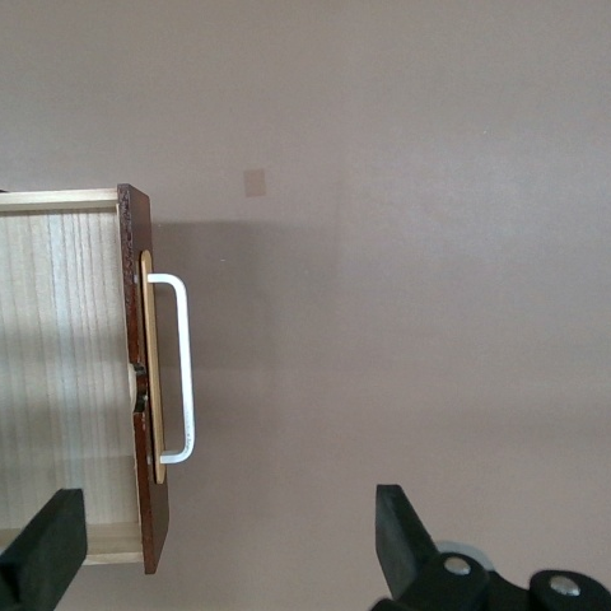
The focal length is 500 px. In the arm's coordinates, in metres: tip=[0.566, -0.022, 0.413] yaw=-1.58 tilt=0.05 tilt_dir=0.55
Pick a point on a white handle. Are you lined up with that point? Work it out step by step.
White handle: pixel (190, 413)
Going straight down, the gripper lands at: (261, 315)
Offset right in the image ≈ -0.059 m
Offset up in the image ≈ -0.068 m
Image right, in the arm's axes = (cos(yaw), sin(yaw)) = (cos(-1.58), sin(-1.58)) = (-0.009, -1.000)
Image up, in the arm's axes = (-sin(yaw), cos(yaw)) = (1.000, -0.009)
Move = offset right × image right + offset up × image up = -0.059 × (-0.009, -1.000) + (-0.068) × (1.000, -0.009) = (-0.067, 0.060) m
Goal = tip + move = (0.566, -0.022) + (-0.067, 0.060) = (0.499, 0.038) m
Distance to move = √((-0.067)² + 0.060²) = 0.090 m
Lined up (within 0.02 m)? 0.090 ≥ 0.02, so no
